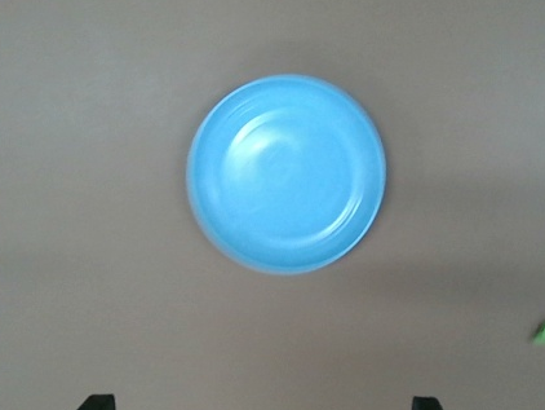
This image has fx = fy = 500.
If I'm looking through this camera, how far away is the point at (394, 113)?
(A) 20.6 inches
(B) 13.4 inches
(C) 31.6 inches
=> A
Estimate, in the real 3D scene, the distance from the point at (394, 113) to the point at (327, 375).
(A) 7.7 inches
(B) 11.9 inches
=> B
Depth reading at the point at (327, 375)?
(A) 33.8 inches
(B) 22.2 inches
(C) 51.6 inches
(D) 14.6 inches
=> B
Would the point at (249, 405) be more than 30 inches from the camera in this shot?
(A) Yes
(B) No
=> B
